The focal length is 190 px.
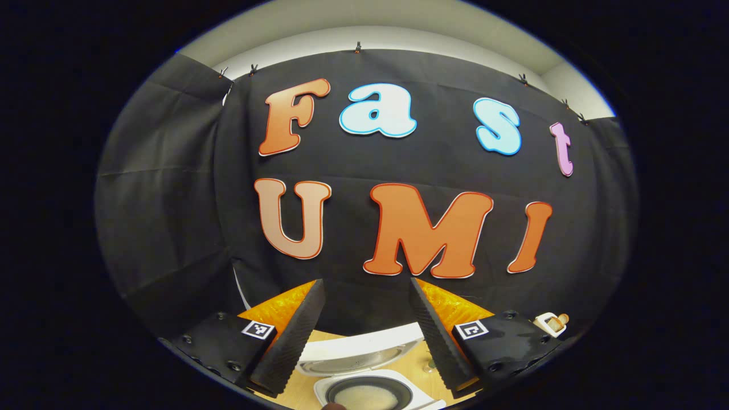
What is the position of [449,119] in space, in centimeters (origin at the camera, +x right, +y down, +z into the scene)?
(24.4, -28.7, 42.7)

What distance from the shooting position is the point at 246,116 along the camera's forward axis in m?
0.540

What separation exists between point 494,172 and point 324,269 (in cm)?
62.0

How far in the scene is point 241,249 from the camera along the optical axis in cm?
61.6

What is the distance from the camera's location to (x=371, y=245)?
496mm

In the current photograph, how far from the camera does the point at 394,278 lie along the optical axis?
49.9 cm

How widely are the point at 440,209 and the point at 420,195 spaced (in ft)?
0.232

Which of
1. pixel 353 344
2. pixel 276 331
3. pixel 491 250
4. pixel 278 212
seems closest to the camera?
pixel 276 331

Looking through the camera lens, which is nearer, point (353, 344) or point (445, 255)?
point (353, 344)

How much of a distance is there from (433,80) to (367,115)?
274mm

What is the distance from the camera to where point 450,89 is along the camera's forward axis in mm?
412

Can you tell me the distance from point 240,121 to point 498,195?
98.5 cm

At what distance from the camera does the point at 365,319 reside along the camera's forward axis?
54.1 centimetres

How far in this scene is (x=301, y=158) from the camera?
1.655 feet

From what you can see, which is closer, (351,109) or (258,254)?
(351,109)

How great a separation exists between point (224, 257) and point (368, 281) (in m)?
0.609

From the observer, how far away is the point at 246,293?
2.087ft

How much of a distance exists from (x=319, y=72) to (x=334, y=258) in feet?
2.396

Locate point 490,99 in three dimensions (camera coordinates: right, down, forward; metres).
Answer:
(0.416, -0.404, 0.388)

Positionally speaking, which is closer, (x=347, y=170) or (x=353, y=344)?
(x=353, y=344)

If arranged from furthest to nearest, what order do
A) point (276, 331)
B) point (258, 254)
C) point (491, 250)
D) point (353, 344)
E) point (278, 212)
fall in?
point (258, 254) → point (278, 212) → point (491, 250) → point (353, 344) → point (276, 331)

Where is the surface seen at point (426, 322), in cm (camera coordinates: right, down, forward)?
(4.0, 8.4, 8.9)

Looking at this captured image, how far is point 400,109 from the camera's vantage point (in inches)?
17.63
